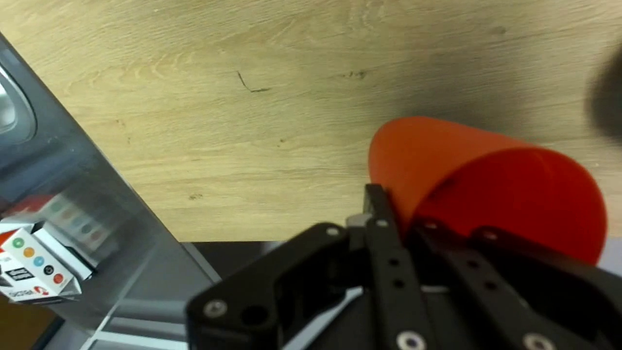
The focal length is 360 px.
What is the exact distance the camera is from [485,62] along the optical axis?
1.046 feet

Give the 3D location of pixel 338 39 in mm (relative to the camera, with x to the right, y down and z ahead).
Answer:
(23, -129, 335)

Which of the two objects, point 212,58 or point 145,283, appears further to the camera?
point 145,283

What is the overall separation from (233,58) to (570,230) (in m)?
0.33

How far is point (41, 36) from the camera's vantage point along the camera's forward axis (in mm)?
414

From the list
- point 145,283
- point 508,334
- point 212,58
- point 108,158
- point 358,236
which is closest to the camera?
point 508,334

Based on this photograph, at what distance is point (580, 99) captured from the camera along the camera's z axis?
1.052 ft

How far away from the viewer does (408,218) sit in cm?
13.4

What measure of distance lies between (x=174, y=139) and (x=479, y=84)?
375mm

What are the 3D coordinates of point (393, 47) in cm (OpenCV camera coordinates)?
(7.4, -11.8, 32.9)

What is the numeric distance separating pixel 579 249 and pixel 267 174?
0.38 m

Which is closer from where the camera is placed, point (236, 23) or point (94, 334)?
point (236, 23)

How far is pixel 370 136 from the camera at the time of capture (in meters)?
0.40

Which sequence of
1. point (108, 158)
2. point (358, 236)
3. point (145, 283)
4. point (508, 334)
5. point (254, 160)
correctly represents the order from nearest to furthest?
point (508, 334) < point (358, 236) < point (254, 160) < point (108, 158) < point (145, 283)

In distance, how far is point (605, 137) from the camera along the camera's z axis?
33.8cm

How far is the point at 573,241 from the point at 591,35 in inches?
9.00

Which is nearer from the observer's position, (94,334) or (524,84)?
(524,84)

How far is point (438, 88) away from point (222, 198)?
0.34 m

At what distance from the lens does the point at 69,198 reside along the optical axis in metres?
0.68

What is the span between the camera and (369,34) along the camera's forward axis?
1.067 ft

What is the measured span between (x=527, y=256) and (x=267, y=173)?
39.5 cm

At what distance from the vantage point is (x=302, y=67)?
14.31 inches

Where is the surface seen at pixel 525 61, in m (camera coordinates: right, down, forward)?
(0.184, -0.100, 0.310)
